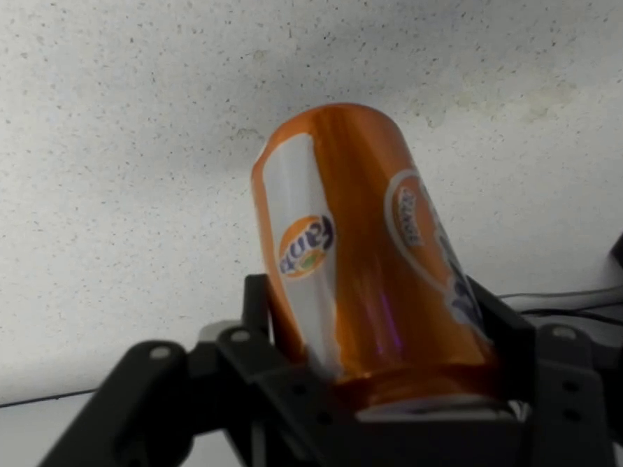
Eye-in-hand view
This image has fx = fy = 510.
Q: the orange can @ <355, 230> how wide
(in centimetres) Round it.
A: 5 cm.
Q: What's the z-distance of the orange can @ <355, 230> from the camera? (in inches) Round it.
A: 5 in.
